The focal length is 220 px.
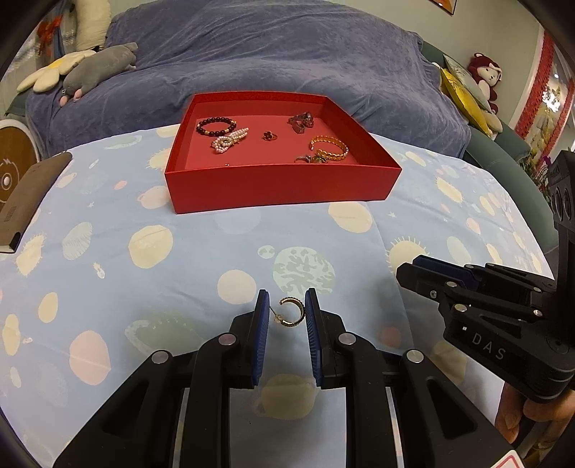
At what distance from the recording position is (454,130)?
2.649 ft

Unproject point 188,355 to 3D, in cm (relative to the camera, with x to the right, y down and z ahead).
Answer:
(-4.0, 4.5, 7.4)

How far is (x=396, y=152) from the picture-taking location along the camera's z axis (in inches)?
13.84

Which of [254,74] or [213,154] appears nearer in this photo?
[213,154]

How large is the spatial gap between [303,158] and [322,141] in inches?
2.86

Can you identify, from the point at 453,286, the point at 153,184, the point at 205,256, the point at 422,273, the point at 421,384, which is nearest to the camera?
the point at 421,384

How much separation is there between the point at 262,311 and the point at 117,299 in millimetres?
132

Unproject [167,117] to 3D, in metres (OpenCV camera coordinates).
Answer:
(-0.428, -0.439, 0.610)

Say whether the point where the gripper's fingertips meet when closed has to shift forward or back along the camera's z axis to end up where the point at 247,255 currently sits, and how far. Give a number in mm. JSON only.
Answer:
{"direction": "forward", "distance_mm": 51}

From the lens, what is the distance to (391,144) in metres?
0.372

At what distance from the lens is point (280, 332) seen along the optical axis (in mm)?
148

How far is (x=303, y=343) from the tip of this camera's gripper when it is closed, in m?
0.041

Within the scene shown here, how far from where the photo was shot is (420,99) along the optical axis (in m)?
0.803

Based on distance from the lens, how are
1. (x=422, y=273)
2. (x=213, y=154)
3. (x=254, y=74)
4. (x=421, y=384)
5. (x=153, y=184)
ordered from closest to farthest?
(x=421, y=384) < (x=422, y=273) < (x=153, y=184) < (x=213, y=154) < (x=254, y=74)

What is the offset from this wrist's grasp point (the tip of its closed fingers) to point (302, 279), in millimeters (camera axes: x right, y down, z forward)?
(11, -5, 46)

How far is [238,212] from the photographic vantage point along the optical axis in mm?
208

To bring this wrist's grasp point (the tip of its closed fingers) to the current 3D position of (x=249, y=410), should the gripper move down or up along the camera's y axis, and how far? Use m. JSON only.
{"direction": "down", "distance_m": 0.073}

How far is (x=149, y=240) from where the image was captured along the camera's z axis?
6.84 inches

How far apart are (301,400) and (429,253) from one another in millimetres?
202

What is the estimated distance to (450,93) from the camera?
0.898 metres

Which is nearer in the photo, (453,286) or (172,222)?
(453,286)

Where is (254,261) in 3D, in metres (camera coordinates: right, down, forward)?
(-0.027, 0.016, 0.180)

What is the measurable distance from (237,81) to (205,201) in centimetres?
65.2

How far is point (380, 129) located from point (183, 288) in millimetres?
906

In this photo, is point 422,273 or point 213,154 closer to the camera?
point 422,273

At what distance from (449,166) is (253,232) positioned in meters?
0.473

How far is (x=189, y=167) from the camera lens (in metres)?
0.240
